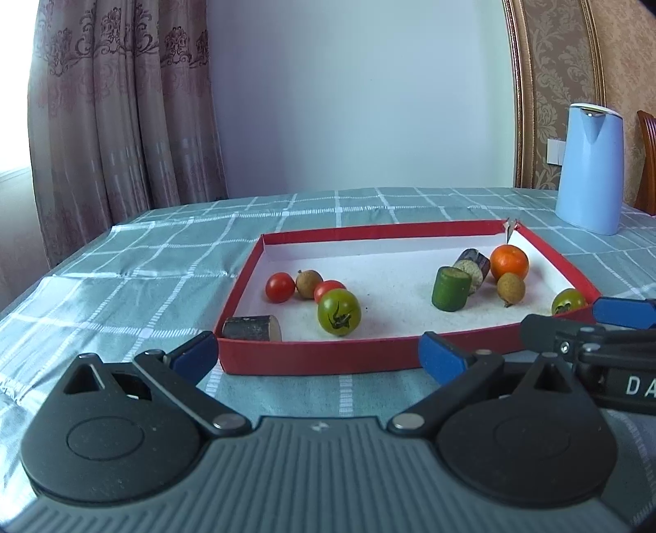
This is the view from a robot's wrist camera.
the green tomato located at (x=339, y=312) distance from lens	217mm
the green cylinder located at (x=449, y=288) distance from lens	242mm
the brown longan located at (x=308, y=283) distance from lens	271mm
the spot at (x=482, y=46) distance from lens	808mm
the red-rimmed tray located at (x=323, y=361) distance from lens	187mm
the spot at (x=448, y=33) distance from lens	829mm
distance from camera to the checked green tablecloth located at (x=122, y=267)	380mm
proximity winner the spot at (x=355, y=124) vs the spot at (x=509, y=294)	the spot at (x=509, y=294)
